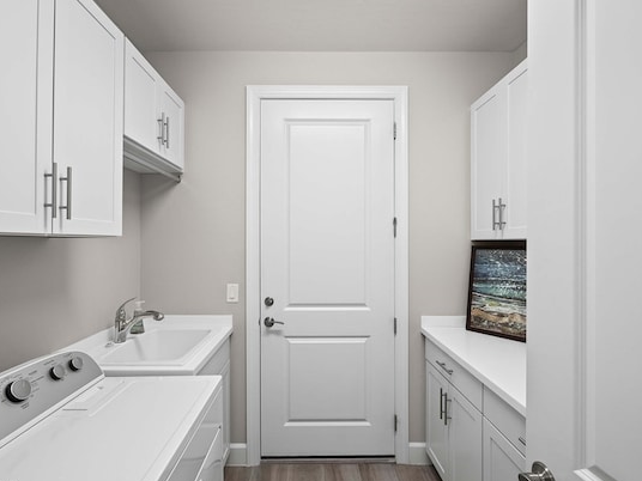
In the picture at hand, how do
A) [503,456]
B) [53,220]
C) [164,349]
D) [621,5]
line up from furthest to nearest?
[164,349]
[503,456]
[53,220]
[621,5]

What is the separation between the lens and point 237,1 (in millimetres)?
1985

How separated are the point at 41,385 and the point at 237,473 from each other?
4.92ft

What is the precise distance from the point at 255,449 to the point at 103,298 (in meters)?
1.26

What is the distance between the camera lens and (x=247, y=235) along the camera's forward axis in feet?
8.00

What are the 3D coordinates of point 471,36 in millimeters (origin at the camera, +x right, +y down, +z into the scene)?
(866, -1177, 2329)

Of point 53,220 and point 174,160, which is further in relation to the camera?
point 174,160

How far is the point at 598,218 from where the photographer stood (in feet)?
1.97

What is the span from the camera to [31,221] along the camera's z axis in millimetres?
1052

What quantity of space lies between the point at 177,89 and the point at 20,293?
1.56m

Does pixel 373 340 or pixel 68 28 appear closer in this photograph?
pixel 68 28

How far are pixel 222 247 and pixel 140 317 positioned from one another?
2.06 feet

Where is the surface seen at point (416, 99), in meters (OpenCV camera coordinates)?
(0.59, -0.87, 2.50)

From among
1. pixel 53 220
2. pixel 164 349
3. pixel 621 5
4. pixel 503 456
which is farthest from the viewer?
pixel 164 349

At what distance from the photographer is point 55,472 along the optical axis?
33.6 inches

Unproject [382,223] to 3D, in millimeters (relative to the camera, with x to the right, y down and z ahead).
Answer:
(379, -106, 2468)

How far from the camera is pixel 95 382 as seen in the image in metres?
1.40

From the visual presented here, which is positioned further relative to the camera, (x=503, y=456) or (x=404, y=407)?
(x=404, y=407)

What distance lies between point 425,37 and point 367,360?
1952 mm

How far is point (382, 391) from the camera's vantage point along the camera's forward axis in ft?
8.07

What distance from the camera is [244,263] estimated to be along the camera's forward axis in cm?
246

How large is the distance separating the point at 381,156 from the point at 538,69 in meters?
1.74

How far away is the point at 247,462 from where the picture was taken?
7.82 feet
